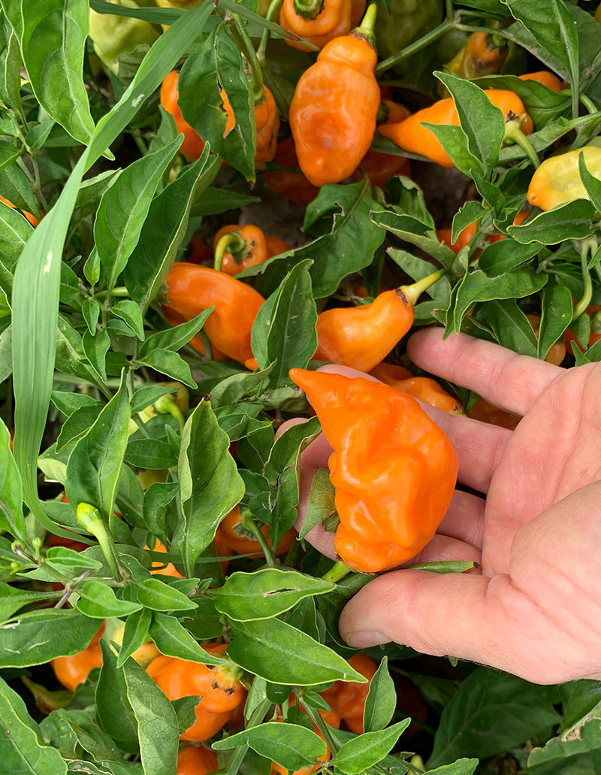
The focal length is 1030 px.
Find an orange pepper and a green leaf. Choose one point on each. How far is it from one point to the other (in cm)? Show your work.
Orange pepper: pixel (381, 468), depth: about 33.7 cm
Green leaf: pixel (205, 482), depth: about 29.9 cm
Difference in the image plane: about 5.4 cm
Depth difference = 33.7 - 29.9 = 3.8 cm
Distance = sqrt(difference in the image plane^2 + depth difference^2) = sqrt(5.4^2 + 3.8^2) = 6.6 cm
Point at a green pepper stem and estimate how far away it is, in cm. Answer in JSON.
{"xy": [585, 277], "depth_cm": 35.7}
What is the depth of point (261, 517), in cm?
33.6
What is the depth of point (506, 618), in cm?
30.4
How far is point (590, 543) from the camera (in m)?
0.292
